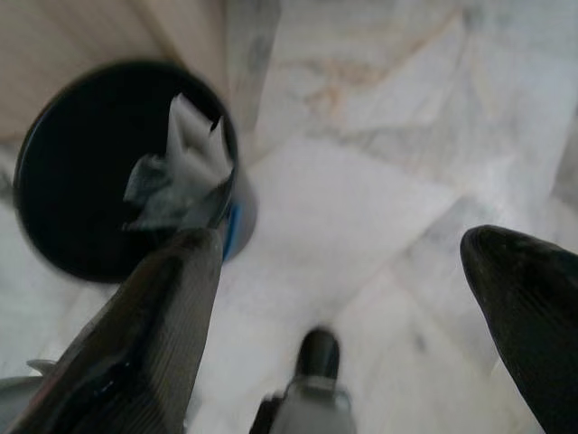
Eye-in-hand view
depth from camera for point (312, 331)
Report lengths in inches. 25.1
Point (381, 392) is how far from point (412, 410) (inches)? 2.2
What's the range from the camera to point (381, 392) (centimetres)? 61.6
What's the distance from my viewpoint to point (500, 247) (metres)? 0.081
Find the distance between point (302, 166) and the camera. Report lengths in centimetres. 69.4
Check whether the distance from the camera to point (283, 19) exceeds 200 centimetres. no
